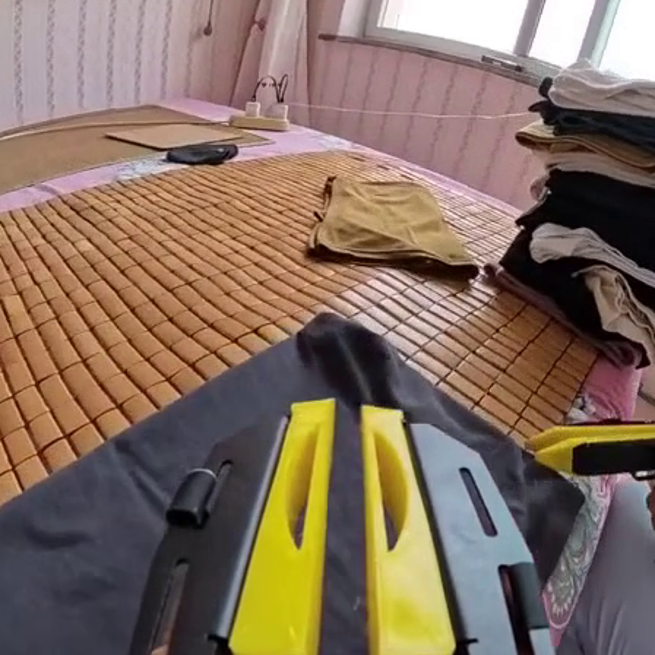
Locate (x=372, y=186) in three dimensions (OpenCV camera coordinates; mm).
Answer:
(82, -271, 768)

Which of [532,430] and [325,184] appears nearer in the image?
[532,430]

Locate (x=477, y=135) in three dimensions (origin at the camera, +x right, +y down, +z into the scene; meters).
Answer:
(0.557, -0.758, 1.453)

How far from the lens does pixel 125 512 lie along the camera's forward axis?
0.221 m

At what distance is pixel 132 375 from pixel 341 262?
1.014ft

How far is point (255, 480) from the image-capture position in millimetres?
87

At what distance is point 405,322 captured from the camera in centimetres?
44.7

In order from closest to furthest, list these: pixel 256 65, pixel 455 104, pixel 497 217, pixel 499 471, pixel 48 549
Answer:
pixel 48 549 < pixel 499 471 < pixel 497 217 < pixel 455 104 < pixel 256 65

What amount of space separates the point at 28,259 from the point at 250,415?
0.410 meters

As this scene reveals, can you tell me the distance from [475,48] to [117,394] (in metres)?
1.817

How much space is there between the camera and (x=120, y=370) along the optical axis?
33.8 centimetres

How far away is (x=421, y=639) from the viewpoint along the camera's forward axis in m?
0.053

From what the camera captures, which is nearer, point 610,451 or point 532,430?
point 610,451

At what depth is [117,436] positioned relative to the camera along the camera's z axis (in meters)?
0.263

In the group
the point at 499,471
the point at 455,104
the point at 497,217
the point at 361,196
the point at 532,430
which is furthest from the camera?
the point at 455,104

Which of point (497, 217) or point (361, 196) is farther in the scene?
point (497, 217)

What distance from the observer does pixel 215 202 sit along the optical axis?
67.3 centimetres

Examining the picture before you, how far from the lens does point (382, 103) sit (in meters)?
1.673

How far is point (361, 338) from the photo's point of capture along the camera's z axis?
1.151 ft

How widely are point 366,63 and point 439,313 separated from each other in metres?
1.651

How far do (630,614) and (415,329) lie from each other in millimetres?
367

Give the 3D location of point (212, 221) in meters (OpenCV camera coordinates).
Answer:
(-0.172, -0.162, 0.606)

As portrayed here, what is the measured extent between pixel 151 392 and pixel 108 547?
140 millimetres
